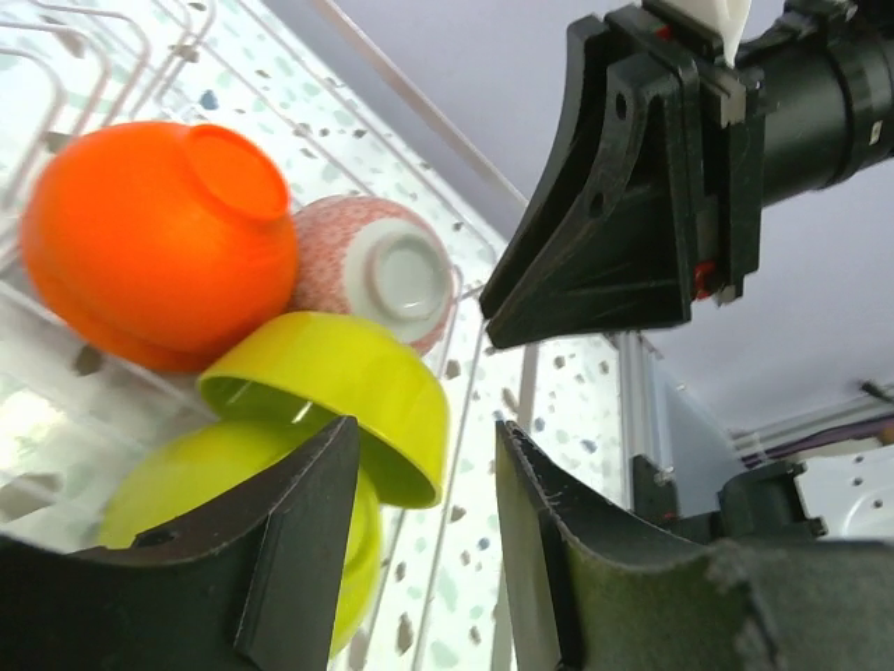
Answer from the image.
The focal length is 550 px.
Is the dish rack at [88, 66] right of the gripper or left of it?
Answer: left
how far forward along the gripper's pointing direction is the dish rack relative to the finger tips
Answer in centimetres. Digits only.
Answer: 24.1
